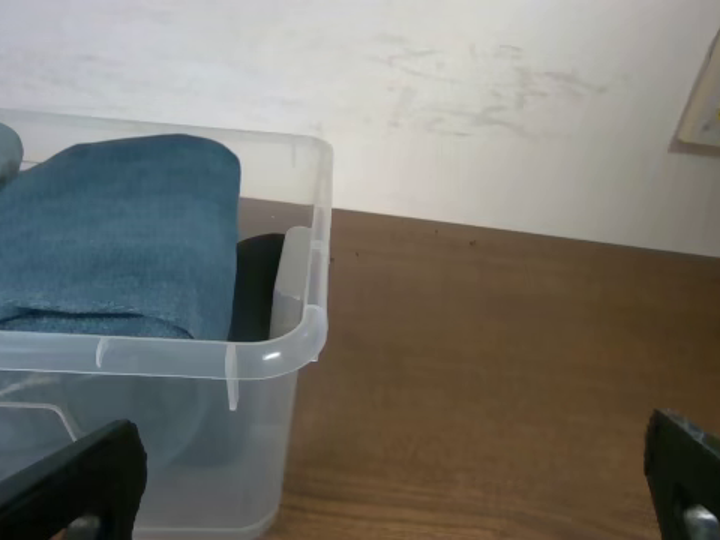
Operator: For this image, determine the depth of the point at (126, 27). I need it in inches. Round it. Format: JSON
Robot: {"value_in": 21}
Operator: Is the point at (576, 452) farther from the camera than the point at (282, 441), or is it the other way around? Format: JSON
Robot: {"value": "point at (576, 452)"}
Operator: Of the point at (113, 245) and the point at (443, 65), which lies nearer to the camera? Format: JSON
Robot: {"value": "point at (113, 245)"}
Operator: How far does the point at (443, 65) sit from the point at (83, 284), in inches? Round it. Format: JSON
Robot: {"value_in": 17}
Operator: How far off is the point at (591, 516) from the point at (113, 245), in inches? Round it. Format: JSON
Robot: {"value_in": 12}
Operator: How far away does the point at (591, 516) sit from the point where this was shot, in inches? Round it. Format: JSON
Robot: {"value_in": 11}
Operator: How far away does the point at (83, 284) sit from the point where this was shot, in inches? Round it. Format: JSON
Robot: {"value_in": 9}
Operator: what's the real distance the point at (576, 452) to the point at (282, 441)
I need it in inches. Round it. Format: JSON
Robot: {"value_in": 8}
